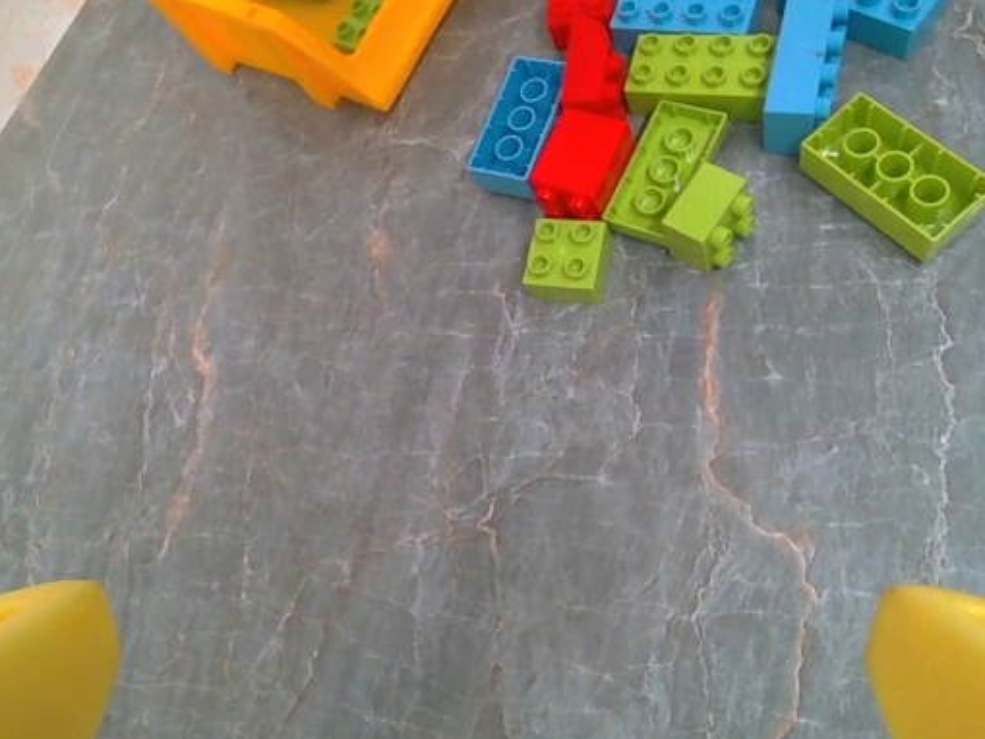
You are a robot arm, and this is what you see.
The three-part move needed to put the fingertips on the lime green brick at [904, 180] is 16 centimetres right, 0 centimetres up and 22 centimetres forward.
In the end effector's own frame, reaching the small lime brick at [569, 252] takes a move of 3 centimetres right, 4 centimetres down and 24 centimetres forward.
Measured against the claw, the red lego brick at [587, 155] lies right.
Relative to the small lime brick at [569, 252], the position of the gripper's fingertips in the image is lower.
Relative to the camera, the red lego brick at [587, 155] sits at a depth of 33 centimetres.
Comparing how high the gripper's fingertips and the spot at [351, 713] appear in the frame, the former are higher.
